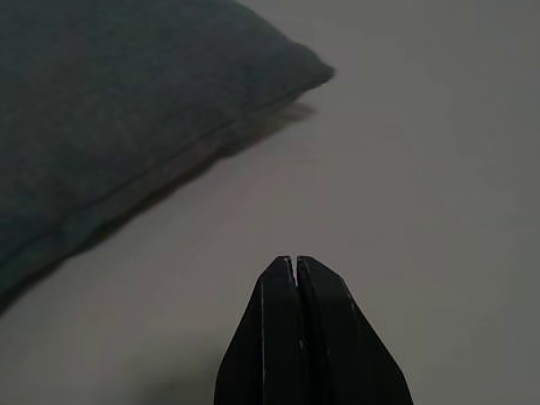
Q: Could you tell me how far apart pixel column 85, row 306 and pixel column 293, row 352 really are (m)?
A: 0.297
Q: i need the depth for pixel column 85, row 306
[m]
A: 0.333
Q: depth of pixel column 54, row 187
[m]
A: 0.276
